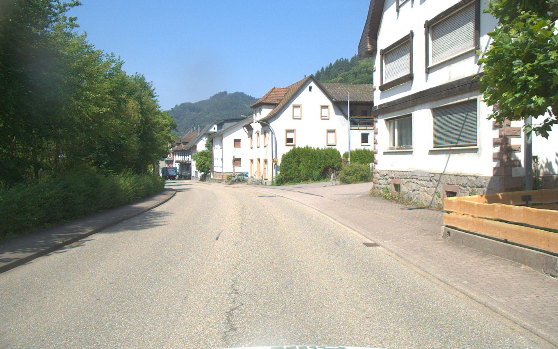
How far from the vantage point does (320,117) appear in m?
54.3

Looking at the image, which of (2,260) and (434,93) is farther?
(434,93)

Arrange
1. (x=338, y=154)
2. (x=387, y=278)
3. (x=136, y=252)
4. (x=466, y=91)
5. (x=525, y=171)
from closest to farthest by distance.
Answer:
(x=387, y=278)
(x=136, y=252)
(x=525, y=171)
(x=466, y=91)
(x=338, y=154)

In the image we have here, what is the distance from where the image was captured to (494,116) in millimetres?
10283

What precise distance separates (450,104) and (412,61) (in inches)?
123

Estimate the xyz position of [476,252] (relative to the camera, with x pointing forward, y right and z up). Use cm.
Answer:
(836, 343, -137)

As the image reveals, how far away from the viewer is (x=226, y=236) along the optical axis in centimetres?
1121

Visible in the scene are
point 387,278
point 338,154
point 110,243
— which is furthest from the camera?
point 338,154

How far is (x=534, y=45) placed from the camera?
25.2 ft

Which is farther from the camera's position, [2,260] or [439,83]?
[439,83]

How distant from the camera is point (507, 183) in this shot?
12.4 metres

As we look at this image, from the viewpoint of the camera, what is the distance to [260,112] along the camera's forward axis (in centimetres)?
5739

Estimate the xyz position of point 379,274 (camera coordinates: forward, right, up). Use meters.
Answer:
(7.29, 1.49, -1.52)

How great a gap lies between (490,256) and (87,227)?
10.7 meters

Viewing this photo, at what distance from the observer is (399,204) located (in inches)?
707

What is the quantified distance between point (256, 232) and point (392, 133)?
11.3m

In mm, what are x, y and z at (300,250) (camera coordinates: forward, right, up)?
(9272, 338, -1485)

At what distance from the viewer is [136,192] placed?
24973 millimetres

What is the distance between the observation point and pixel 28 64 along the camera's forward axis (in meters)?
14.1

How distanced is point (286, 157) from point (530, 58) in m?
40.9

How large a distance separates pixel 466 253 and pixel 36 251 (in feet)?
27.6

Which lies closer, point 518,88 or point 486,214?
point 518,88

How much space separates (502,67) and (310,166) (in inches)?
1612
